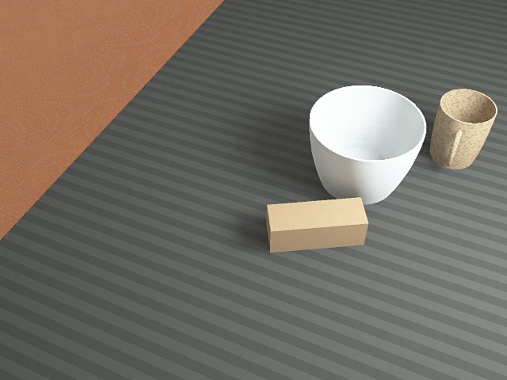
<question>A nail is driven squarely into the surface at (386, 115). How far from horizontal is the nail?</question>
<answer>9°</answer>
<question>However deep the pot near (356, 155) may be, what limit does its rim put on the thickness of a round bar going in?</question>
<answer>7.3 inches</answer>
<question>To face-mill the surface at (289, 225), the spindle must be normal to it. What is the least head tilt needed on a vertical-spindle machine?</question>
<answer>1°</answer>
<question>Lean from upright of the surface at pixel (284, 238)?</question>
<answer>0°</answer>
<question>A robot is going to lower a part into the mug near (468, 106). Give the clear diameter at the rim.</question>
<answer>3.6 inches</answer>
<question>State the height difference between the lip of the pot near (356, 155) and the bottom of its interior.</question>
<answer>5.0 inches</answer>
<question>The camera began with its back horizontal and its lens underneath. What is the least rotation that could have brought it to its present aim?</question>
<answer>42°</answer>
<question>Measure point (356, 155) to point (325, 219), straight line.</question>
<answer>8.6 inches</answer>
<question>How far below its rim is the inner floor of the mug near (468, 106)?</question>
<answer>4.4 inches</answer>
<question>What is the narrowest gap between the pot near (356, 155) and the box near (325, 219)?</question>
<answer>0.6 inches</answer>
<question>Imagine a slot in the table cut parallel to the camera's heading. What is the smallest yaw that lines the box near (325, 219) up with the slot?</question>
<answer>86°</answer>
